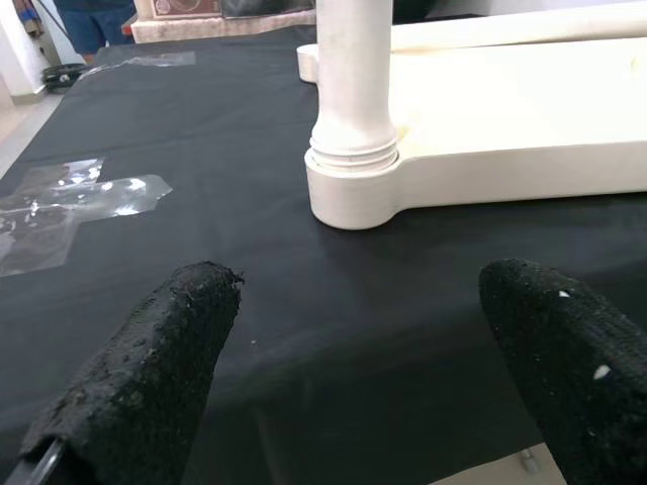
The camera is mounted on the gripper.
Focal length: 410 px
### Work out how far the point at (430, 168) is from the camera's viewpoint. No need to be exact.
about 223 mm

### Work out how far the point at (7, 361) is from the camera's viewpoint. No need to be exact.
about 171 mm

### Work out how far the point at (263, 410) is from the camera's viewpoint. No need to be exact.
about 166 mm

